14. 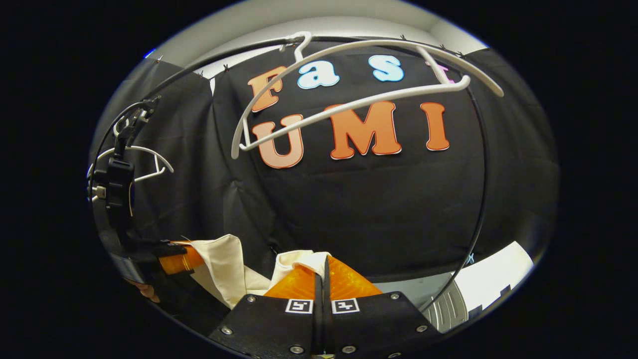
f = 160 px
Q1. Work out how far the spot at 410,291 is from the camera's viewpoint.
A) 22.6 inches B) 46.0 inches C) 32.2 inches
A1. C

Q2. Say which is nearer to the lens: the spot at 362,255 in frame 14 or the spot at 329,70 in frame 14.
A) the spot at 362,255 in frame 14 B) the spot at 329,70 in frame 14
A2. B

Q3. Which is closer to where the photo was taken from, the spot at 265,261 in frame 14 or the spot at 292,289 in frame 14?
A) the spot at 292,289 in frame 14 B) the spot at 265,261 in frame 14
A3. A

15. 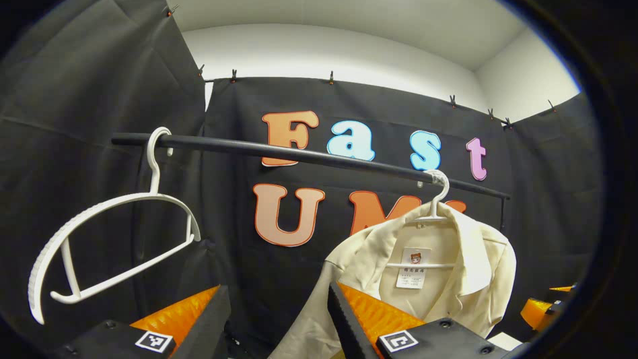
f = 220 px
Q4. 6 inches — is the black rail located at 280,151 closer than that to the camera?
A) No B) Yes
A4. A

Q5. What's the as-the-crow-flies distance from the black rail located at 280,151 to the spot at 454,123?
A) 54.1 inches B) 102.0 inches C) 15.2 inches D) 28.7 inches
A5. A

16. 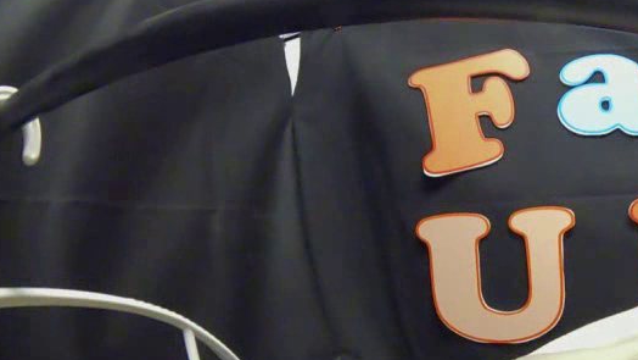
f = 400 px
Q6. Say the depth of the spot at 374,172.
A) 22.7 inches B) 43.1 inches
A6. B

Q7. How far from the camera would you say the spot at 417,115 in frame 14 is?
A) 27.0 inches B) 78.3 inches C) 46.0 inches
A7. A

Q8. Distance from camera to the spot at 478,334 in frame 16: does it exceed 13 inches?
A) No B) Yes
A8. B

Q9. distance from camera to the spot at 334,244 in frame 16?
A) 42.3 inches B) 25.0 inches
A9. A

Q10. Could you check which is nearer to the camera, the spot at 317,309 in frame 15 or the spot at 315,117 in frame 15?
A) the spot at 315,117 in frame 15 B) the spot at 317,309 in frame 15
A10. B

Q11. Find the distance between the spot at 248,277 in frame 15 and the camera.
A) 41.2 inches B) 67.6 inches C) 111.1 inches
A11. A

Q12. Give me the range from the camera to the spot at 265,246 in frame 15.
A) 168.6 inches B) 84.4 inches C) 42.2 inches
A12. C

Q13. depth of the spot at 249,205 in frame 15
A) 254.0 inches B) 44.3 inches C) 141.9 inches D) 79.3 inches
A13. B

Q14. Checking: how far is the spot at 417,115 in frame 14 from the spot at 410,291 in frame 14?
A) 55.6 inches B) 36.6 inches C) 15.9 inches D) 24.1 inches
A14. A

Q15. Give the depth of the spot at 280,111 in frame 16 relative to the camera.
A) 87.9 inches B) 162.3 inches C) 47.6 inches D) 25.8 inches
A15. C

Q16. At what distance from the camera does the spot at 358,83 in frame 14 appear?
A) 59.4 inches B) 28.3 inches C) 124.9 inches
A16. B

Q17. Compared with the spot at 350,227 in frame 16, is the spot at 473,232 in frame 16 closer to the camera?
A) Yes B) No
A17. A

